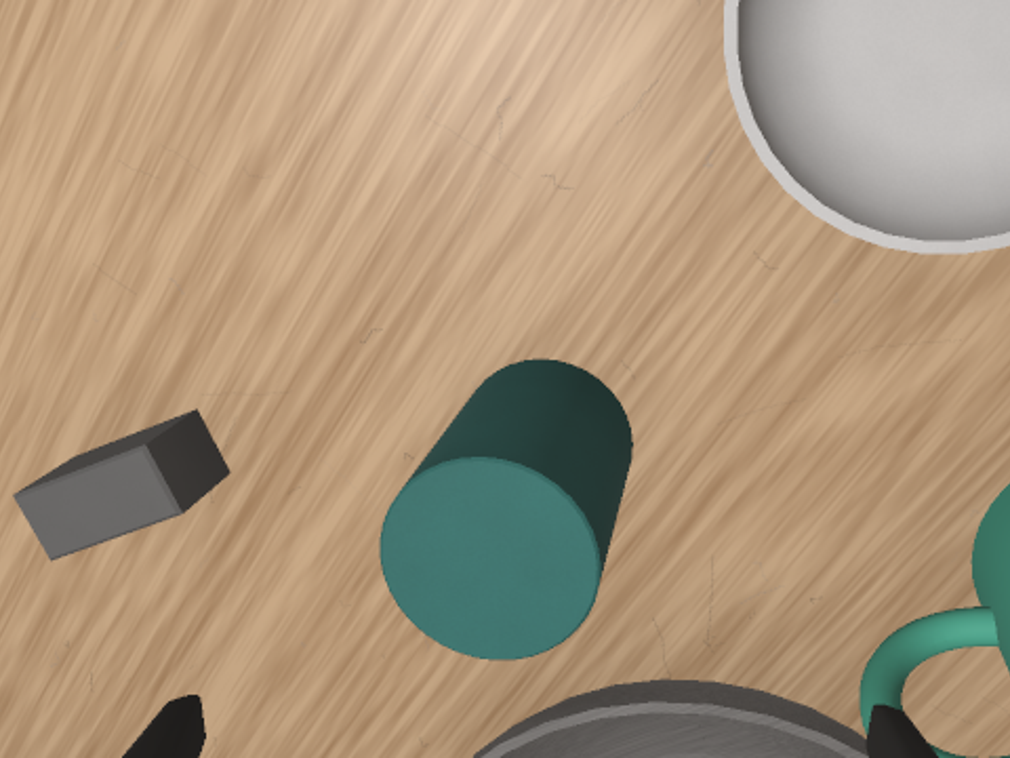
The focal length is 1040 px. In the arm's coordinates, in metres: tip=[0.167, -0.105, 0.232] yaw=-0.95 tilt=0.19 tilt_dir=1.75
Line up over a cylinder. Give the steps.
Cylinder: pixel (512, 514)
Where the gripper would land: (661, 303)
Gap right in the picture ≈ -0.026 m
Gap up in the picture ≈ -0.031 m
Picture right, in the arm's axes = (cos(yaw), sin(yaw)) = (cos(-0.95), sin(-0.95)) = (0.582, -0.813)
Picture up, in the arm's axes = (-sin(yaw), cos(yaw)) = (0.813, 0.582)
Move = gap right * picture right + gap up * picture up = -0.026 * (0.582, -0.813) + (-0.031) * (0.813, 0.582) = (-0.040, 0.003) m
Target = tip + move = (0.167, -0.105) + (-0.040, 0.003) = (0.127, -0.102) m
Distance to move = sqrt((-0.040)^2 + 0.003^2) = 0.040 m
Lined up before the move (within 0.02 m)? 0.040 >= 0.02, so no
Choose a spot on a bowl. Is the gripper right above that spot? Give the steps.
Bowl: pixel (960, 108)
Where the gripper would land: (661, 303)
Gap right in the picture ≈ 0.068 m
Gap up in the picture ≈ 0.054 m
Picture right, in the arm's axes = (cos(yaw), sin(yaw)) = (cos(-0.95), sin(-0.95)) = (0.582, -0.813)
Picture up, in the arm's axes = (-sin(yaw), cos(yaw)) = (0.813, 0.582)
Move = gap right * picture right + gap up * picture up = 0.068 * (0.582, -0.813) + 0.054 * (0.813, 0.582) = (0.083, -0.024) m
Target = tip + move = (0.167, -0.105) + (0.083, -0.024) = (0.250, -0.129) m
Distance to move = sqrt(0.083^2 + (-0.024)^2) = 0.086 m
Lined up (within 0.02 m)? 0.086 >= 0.02, so no
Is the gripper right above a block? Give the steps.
Block: pixel (123, 485)
Where the gripper would land: (661, 303)
Gap right in the picture ≈ -0.144 m
Gap up in the picture ≈ -0.054 m
Picture right, in the arm's axes = (cos(yaw), sin(yaw)) = (cos(-0.95), sin(-0.95)) = (0.582, -0.813)
Picture up, in the arm's axes = (-sin(yaw), cos(yaw)) = (0.813, 0.582)
Move = gap right * picture right + gap up * picture up = -0.144 * (0.582, -0.813) + (-0.054) * (0.813, 0.582) = (-0.128, 0.086) m
Target = tip + move = (0.167, -0.105) + (-0.128, 0.086) = (0.039, -0.019) m
Distance to move = sqrt((-0.128)^2 + 0.086^2) = 0.154 m
Lined up (within 0.02 m)? 0.154 >= 0.02, so no
